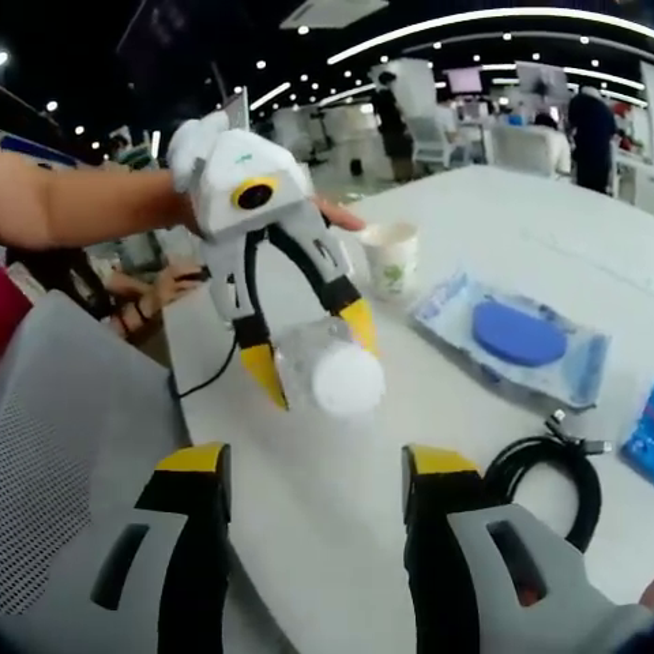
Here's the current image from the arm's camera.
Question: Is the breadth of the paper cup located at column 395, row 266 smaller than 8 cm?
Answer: Yes.

